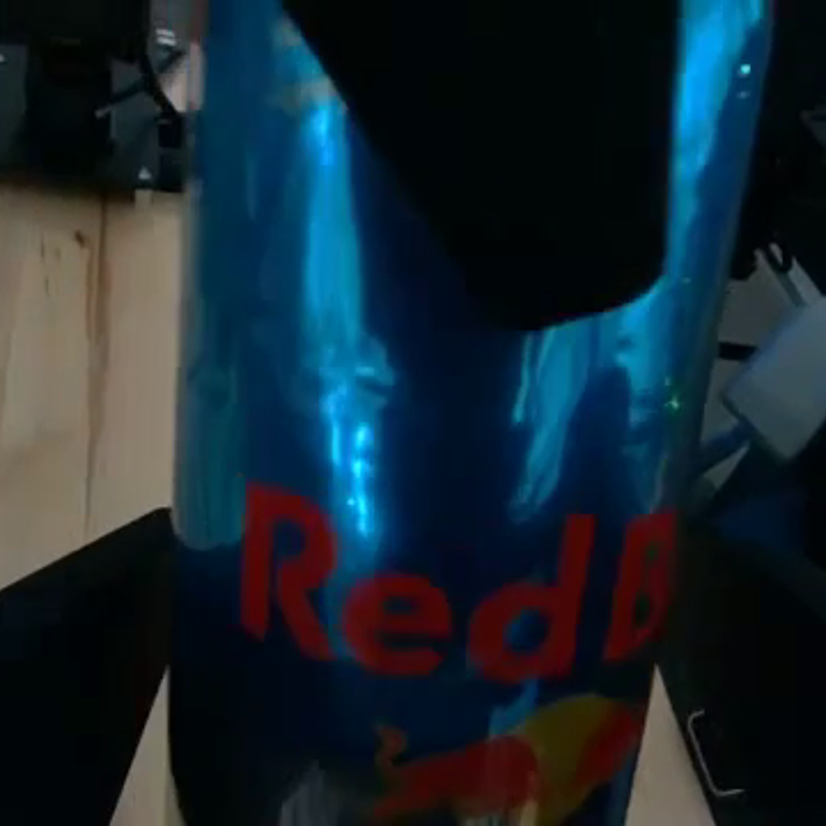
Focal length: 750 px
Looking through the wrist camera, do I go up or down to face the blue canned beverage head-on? Should be up.
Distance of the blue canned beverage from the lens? 2.2 inches from the camera.
